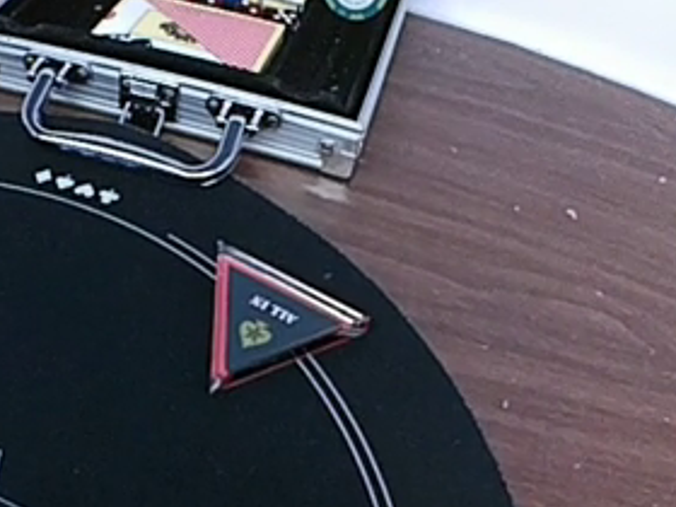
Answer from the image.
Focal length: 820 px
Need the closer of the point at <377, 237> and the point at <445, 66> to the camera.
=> the point at <377, 237>
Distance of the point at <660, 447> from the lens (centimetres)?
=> approximately 31.9 centimeters
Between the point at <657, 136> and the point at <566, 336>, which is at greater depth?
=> the point at <657, 136>
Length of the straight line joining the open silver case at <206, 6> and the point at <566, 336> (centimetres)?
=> approximately 26.3 centimeters
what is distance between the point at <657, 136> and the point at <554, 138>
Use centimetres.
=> approximately 8.6 centimeters
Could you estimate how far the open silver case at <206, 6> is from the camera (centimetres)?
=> approximately 44.5 centimeters
